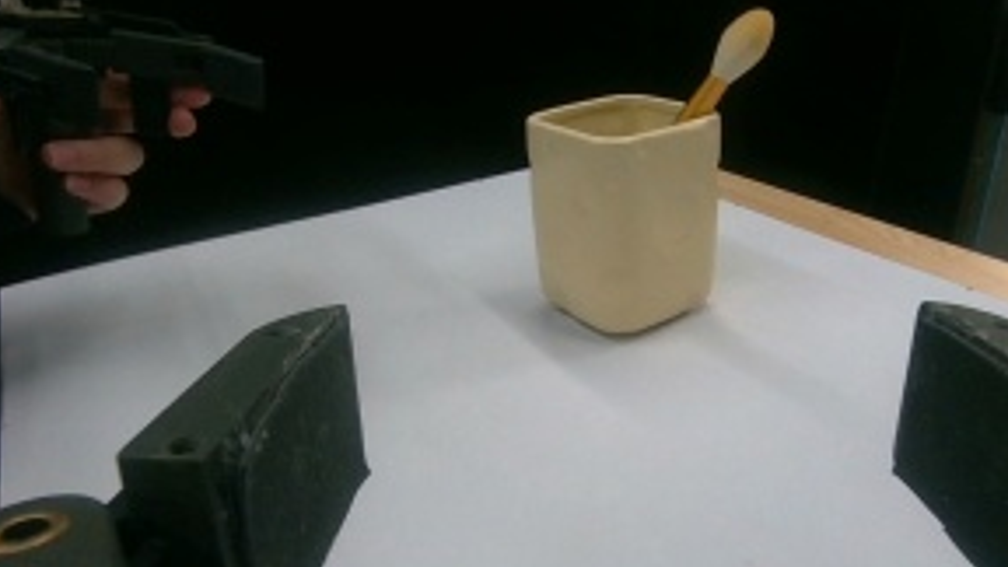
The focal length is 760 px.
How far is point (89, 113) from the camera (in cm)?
30.5
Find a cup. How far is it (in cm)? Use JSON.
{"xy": [621, 162], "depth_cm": 36.4}
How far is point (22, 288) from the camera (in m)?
0.53
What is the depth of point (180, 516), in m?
0.07
